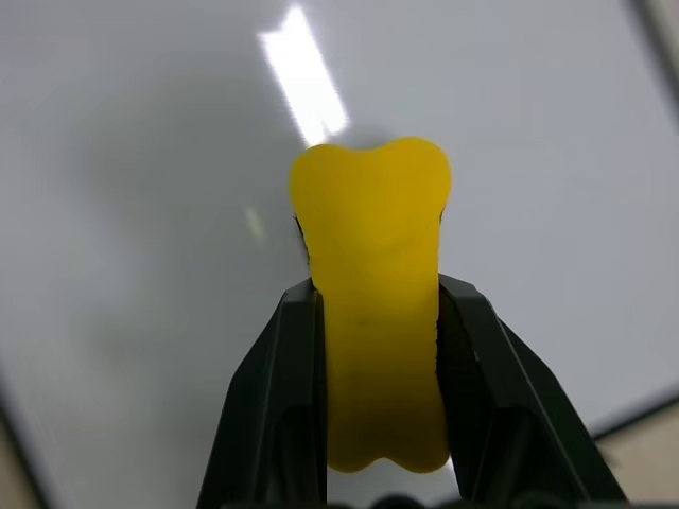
(1) does the eraser near x=375, y=308 sit closer to the lens than pixel x=107, y=392 does
Format: JSON
Solution: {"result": true}
(2) depth from camera for pixel x=494, y=322
Measure in inches. Format: JSON
Solution: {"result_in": 2.9}
(3) Taking 2 inches as the threshold, is pixel x=394, y=294 beyond it from the camera? Format: JSON
Solution: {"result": true}
(4) Please tell me the depth of pixel x=331, y=181 as seen from the camera. Measure in inches. Format: JSON
Solution: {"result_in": 3.4}
